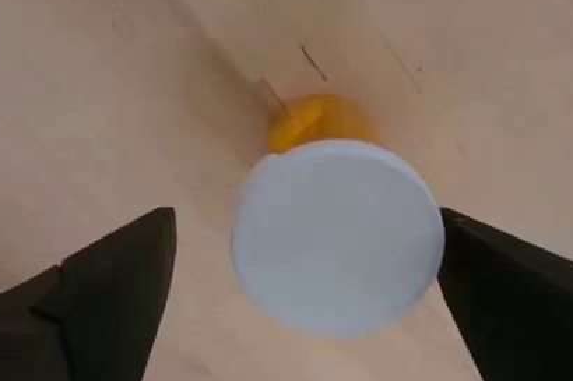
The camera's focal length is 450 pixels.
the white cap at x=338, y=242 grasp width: 4 cm
